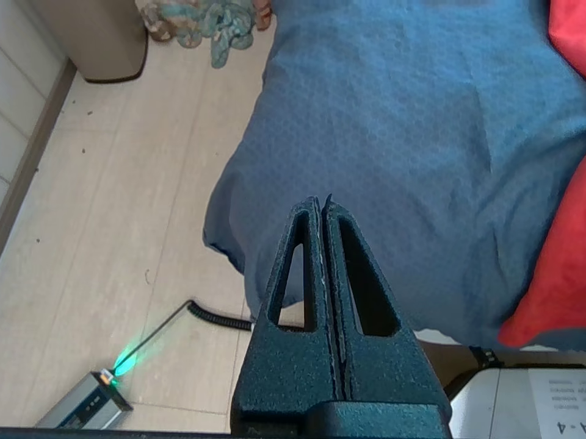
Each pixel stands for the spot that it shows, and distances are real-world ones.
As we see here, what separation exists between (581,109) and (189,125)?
3.154ft

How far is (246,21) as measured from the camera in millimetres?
1206

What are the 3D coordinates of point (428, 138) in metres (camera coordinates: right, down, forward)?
(0.096, -0.057, 0.286)

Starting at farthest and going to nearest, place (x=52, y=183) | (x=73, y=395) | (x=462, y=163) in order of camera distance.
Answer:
(x=52, y=183) → (x=73, y=395) → (x=462, y=163)

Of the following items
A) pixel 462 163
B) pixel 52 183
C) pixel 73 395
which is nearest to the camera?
pixel 462 163

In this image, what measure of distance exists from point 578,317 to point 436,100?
214 millimetres

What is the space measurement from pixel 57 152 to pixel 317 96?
1.033 m

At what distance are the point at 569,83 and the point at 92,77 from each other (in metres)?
1.234

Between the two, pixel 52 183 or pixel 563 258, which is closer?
pixel 563 258

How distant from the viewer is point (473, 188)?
279 mm

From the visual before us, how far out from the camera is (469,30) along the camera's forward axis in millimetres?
302

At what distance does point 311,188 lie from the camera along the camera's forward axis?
31.0 centimetres

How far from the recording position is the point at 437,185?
0.929ft

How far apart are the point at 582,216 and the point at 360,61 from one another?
0.195 meters

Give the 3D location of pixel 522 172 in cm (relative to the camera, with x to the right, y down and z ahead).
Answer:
(15.5, -3.1, 27.2)

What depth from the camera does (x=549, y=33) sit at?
29.9 cm

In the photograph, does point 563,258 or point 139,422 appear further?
point 139,422

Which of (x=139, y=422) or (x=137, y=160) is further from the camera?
(x=137, y=160)

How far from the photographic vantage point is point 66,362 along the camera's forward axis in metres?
0.846

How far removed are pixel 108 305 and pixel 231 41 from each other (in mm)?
833

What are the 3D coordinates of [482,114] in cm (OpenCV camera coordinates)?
(13.3, -7.4, 28.2)

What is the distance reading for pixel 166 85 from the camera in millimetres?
1158

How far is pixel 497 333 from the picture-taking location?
35.4 centimetres
